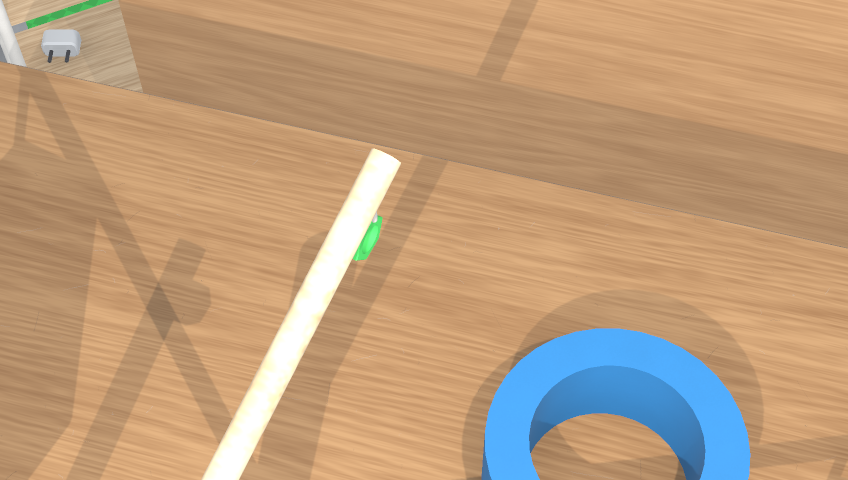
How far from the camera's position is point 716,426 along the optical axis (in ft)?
1.98

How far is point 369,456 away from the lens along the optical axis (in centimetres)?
64.9

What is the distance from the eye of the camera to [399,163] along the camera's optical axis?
36.2 cm

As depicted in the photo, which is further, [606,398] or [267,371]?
[606,398]

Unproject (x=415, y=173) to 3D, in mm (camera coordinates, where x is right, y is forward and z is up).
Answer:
(-5, 739, 35)

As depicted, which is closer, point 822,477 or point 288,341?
point 288,341

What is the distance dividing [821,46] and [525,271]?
0.30m

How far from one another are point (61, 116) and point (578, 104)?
1.277ft

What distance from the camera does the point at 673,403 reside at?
2.045 ft

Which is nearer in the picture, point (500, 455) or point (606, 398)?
point (500, 455)

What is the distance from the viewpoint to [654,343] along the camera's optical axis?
627mm

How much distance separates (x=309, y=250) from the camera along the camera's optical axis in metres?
0.71

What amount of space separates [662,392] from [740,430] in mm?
40

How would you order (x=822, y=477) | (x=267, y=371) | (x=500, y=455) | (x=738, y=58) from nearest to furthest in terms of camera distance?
(x=267, y=371) < (x=500, y=455) < (x=822, y=477) < (x=738, y=58)

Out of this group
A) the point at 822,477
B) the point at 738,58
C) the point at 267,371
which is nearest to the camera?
the point at 267,371

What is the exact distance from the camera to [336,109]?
1.08 meters

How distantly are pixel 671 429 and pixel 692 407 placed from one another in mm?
34

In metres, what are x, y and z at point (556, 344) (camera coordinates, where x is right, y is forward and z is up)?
(0.060, 0.627, -0.047)

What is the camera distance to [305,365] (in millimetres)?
676

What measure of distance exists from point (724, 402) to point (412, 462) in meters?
0.15

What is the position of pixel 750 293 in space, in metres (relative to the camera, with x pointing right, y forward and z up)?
(0.164, 0.697, -0.027)

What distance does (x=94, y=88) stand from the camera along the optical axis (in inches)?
30.40

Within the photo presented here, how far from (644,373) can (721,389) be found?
0.03m
